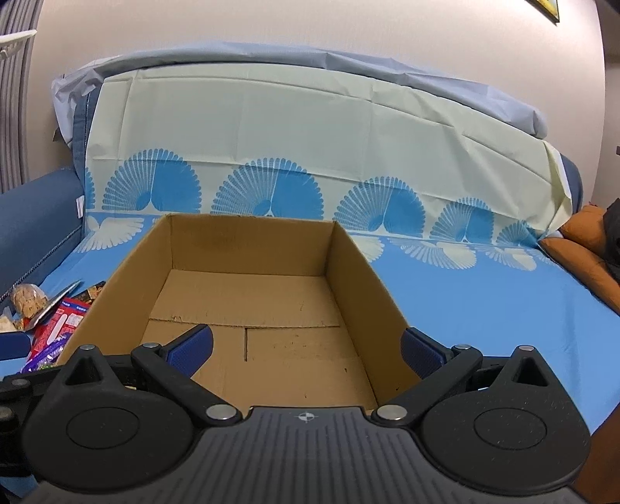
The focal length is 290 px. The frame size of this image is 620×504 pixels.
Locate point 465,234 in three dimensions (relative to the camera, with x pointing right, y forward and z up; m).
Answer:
(0.497, 0.809, 0.079)

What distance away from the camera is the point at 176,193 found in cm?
63.9

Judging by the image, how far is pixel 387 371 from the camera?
267 mm

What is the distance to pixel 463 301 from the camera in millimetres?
521

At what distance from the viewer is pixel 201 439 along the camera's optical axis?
0.152 feet

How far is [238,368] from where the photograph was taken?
309 mm

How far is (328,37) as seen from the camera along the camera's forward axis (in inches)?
26.64

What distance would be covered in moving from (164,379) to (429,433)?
69 mm

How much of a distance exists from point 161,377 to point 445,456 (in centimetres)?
7.4

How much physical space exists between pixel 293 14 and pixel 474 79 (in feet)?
2.180

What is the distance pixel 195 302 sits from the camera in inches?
15.63

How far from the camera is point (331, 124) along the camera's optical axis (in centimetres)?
66.3

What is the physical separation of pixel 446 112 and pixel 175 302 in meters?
0.835

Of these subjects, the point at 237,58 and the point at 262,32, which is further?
the point at 262,32

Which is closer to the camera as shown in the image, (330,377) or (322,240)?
(330,377)

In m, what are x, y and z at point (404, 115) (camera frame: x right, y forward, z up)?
(0.263, 0.682, 0.389)

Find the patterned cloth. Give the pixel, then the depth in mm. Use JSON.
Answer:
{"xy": [484, 295], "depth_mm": 550}

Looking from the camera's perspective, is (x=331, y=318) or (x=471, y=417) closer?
(x=471, y=417)
